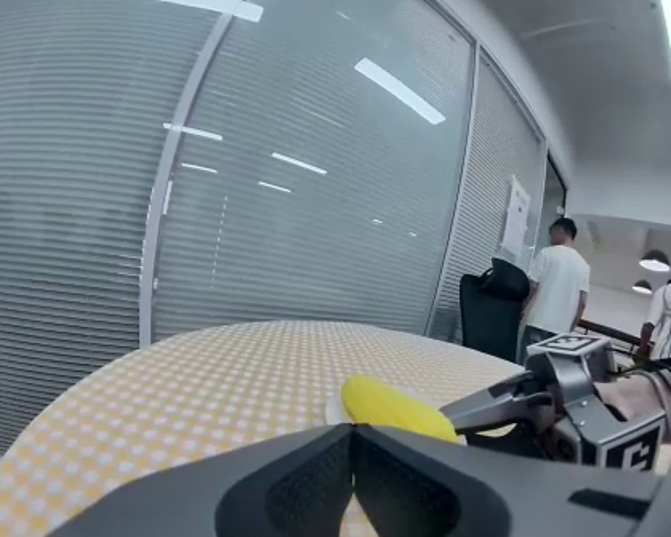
What is the distance between the camera and the corn located at [388, 406]?
A) 34 cm
B) 24 cm
C) 16 cm
C) 16 cm
The surface at [436, 387] is how far from the camera?
A) 75 cm
B) 37 cm
C) 151 cm
D) 304 cm
B) 37 cm
How far would I have to move to get from the surface at [292, 427] to the surface at [181, 254] in a straight line?
A) 34 cm
B) 55 cm
B) 55 cm
Checking: how far is the surface at [498, 161] from the corn located at [388, 406]?
A) 84 cm
B) 153 cm
C) 277 cm
D) 504 cm
B) 153 cm
Based on this photo, what's the distance between the surface at [172, 162] and the surface at [244, 347]?
A) 85 cm
B) 50 cm
B) 50 cm
